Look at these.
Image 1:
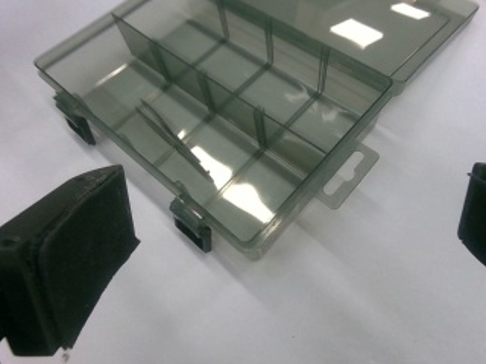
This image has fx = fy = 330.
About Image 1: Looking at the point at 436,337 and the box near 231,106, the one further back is the box near 231,106.
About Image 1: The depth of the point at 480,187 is 7.4 cm.
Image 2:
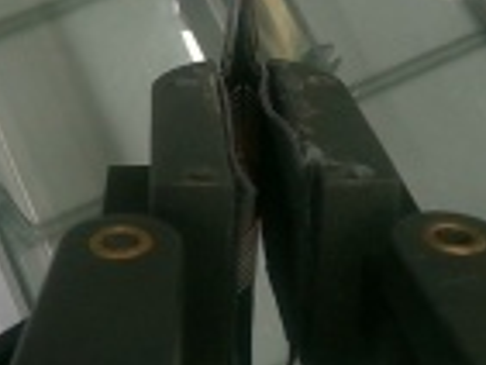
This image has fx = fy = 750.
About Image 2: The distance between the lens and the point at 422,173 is 17.5 cm.
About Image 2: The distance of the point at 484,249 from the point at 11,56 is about 12.6 cm.
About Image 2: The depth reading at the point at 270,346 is 16.0 cm.
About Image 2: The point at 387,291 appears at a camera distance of 7.7 cm.
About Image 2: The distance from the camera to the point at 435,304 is 6.8 cm.
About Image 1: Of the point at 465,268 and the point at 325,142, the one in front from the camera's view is the point at 465,268.
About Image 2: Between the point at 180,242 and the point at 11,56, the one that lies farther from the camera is the point at 11,56.
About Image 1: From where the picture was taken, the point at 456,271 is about 17.2 cm away.
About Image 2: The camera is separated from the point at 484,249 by 7.6 cm.
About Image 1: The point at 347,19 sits 27.3 cm from the camera.
